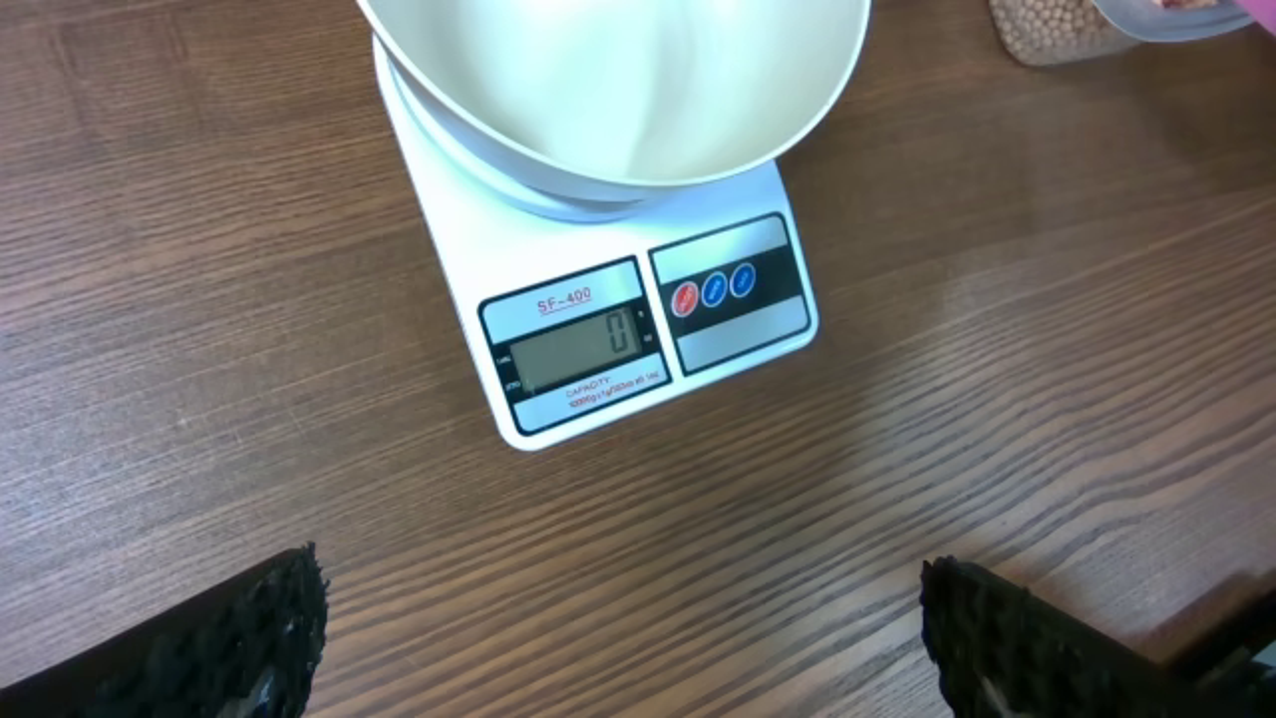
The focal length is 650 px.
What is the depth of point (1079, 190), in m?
0.374
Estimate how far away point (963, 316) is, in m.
0.341
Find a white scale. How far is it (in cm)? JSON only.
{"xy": [619, 310], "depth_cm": 26.3}
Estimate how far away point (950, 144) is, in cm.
34.7
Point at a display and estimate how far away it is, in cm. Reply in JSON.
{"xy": [587, 346], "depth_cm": 25.9}
